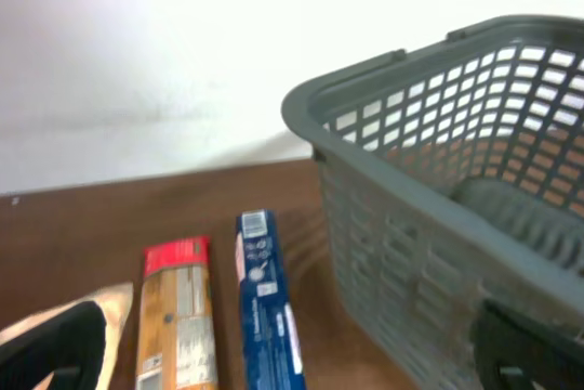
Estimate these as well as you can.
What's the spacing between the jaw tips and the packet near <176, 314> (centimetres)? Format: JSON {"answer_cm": 37.8}
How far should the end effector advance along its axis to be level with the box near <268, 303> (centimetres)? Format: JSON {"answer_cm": 22.0}
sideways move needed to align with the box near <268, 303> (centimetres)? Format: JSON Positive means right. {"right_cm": -3.7}
